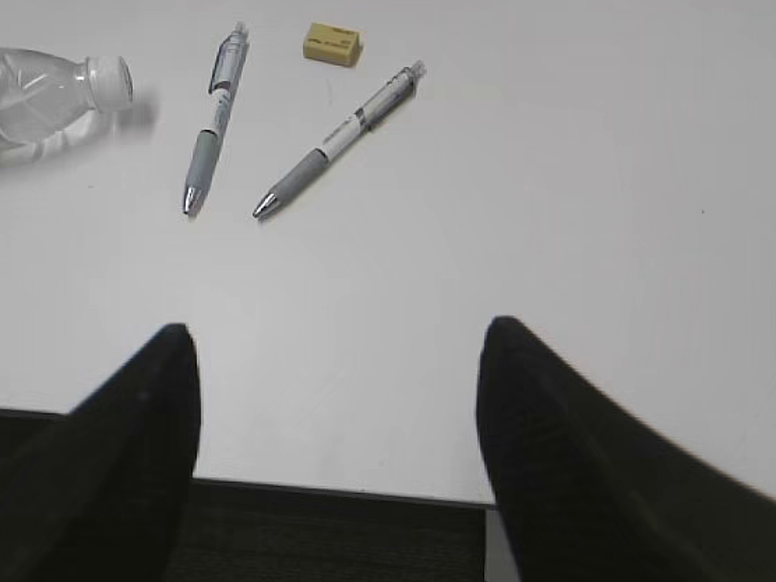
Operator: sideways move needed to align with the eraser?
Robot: 0.2 centimeters left or so.
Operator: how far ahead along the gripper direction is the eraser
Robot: About 34.4 centimeters.
